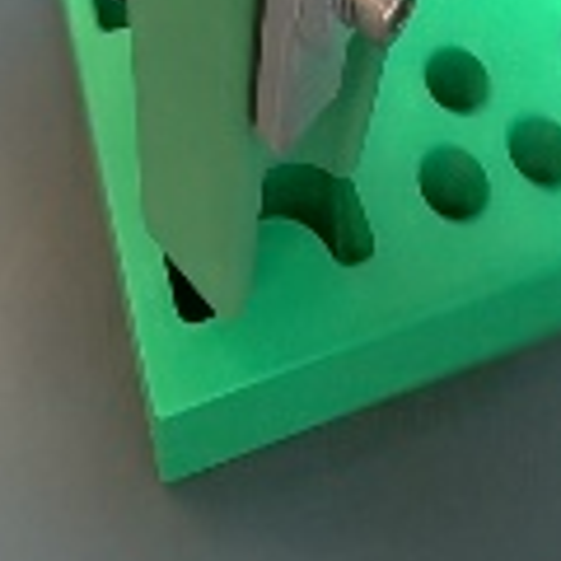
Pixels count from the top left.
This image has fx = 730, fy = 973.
Looking at this photo, what's the depth of the spot at x=441, y=7?
A: 6.6 inches
B: 10.3 inches
=> B
What's the 3D distance the spot at x=194, y=423 to the spot at x=441, y=7?
A: 11.8 inches
B: 25.0 inches
C: 5.5 inches
=> C
which one is more distant the spot at x=194, y=423 or the spot at x=516, y=553
A: the spot at x=516, y=553
B: the spot at x=194, y=423
=> A
I'd like the distance from the camera to the spot at x=264, y=306.
A: 4.9 inches
B: 8.4 inches
=> B
I'd like to know which is nearer the camera: the spot at x=385, y=161 or the spot at x=39, y=35.
A: the spot at x=385, y=161
B: the spot at x=39, y=35
=> A
